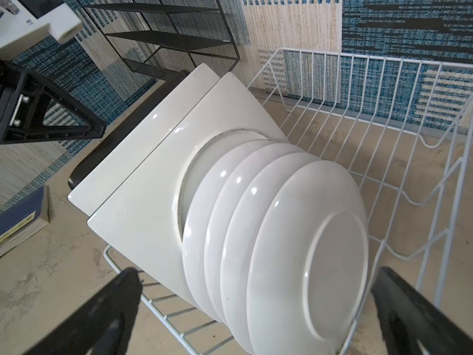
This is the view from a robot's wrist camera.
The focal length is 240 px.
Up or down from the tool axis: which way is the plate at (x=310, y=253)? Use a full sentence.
For pointing at the plate at (x=310, y=253), the required vertical shift in the gripper's own frame is down.
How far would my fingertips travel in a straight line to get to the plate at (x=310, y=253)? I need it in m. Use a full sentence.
The Euclidean distance from the gripper fingertips to the plate at (x=310, y=253) is 0.126 m.
